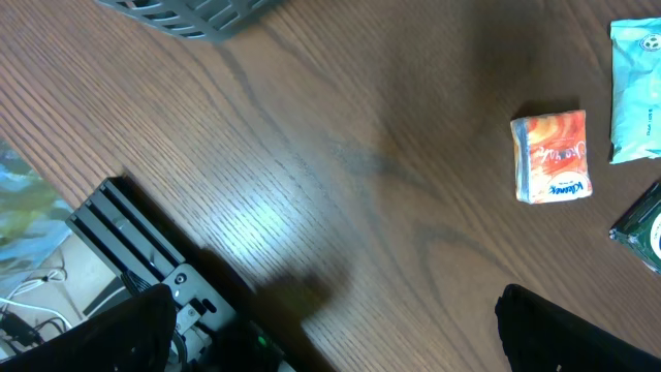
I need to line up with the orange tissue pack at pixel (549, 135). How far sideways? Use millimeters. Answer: Right 176 millimeters
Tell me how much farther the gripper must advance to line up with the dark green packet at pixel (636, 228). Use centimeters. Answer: 17.1 centimeters
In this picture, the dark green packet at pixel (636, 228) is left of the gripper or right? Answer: Right
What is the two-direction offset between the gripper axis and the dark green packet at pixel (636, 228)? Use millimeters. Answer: Right 262 millimeters / down 86 millimeters
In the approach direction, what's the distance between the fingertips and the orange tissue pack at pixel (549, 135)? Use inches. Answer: 7.5 inches
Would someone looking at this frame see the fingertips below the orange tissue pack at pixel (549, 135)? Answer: Yes
